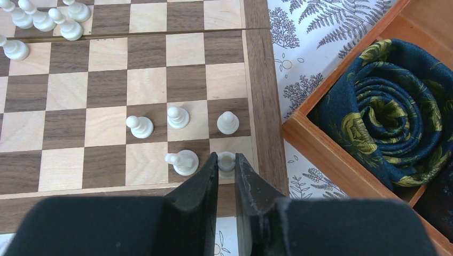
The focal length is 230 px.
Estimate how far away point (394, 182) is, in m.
0.139
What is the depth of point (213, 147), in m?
0.169
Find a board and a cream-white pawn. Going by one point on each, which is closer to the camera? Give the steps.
Board: at (150, 16), depth ≈ 19.0 cm
Cream-white pawn: at (183, 160), depth ≈ 15.7 cm
Compare the depths: 15.7 < 19.0
Closer to the camera: cream-white pawn
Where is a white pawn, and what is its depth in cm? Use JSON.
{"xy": [140, 125], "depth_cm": 15.8}
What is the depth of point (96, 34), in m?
0.186
